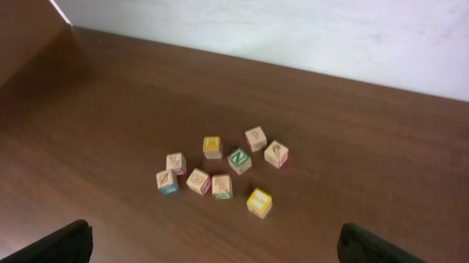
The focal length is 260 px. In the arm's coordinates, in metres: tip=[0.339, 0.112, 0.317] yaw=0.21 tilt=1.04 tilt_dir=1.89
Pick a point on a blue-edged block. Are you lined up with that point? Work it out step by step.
Blue-edged block: at (171, 189)
Spot straight below the gripper: below the image
Error right in the image ~ -0.141 m
Error up in the image ~ 0.166 m
Image right, in the arm's axes = (cos(yaw), sin(yaw)) = (cos(0.21), sin(0.21)) = (0.978, 0.208)
Image up, in the arm's axes = (-sin(yaw), cos(yaw)) = (-0.208, 0.978)
Move = error right * image right + error up * image up = -0.141 * (0.978, 0.208) + 0.166 * (-0.208, 0.978) = (-0.172, 0.133) m
Target = tip + move = (0.339, 0.112) + (-0.172, 0.133) = (0.167, 0.245) m
Length of the move = sqrt((-0.172)**2 + 0.133**2) = 0.217 m
Lined up (within 0.02 m)? 0.217 >= 0.02, so no
